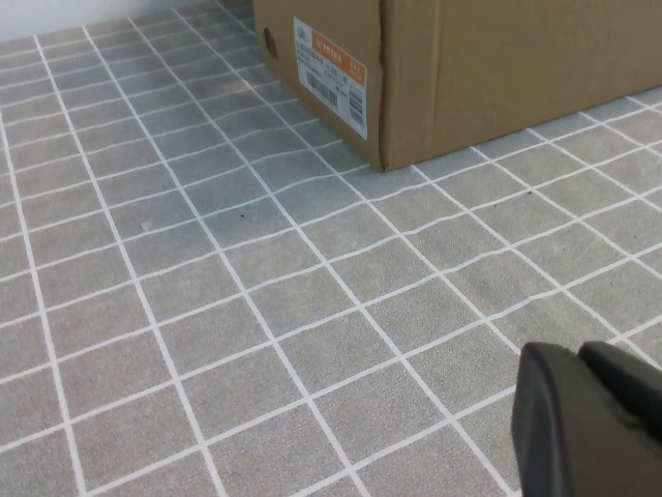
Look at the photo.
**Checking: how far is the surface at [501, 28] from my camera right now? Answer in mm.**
397 mm

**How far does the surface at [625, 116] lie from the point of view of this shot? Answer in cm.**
47.5 cm

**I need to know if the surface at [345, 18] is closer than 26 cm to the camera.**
Nope

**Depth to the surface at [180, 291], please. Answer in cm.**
35.5 cm

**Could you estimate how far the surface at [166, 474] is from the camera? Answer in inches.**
10.5 in

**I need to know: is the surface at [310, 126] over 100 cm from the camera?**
Nope

